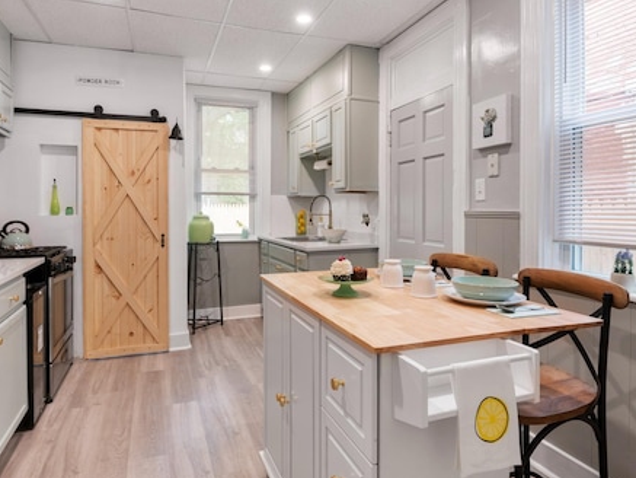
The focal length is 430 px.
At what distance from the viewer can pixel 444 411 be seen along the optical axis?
100 centimetres

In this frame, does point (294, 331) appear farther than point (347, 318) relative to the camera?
Yes

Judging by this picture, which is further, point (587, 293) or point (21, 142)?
point (21, 142)

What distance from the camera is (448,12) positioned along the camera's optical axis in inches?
93.9

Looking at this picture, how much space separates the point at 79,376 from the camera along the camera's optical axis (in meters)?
2.94

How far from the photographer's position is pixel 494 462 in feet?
3.31

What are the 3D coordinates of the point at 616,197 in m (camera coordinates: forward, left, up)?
(0.98, -0.69, 0.10)

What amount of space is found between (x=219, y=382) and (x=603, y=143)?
2.58 m

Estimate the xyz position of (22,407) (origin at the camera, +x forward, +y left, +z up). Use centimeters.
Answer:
(218, 146, -83)

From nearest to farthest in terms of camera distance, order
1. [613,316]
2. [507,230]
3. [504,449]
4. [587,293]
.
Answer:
[504,449]
[587,293]
[613,316]
[507,230]

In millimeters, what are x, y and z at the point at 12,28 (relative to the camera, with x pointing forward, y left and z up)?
(2837, 2071, 1428)

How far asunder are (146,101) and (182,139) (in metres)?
0.41

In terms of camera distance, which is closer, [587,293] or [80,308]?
[587,293]

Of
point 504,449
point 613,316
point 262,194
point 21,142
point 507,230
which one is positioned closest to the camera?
point 504,449

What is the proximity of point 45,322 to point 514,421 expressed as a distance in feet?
8.10

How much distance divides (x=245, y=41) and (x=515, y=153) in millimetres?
2145

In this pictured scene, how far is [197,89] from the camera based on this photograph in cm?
430

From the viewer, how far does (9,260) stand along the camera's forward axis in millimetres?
2385

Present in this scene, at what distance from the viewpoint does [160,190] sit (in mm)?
3342

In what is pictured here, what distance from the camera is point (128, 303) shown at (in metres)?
3.33

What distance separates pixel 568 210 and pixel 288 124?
147 inches

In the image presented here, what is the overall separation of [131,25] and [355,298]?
8.26 feet

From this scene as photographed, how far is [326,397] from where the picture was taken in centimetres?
124
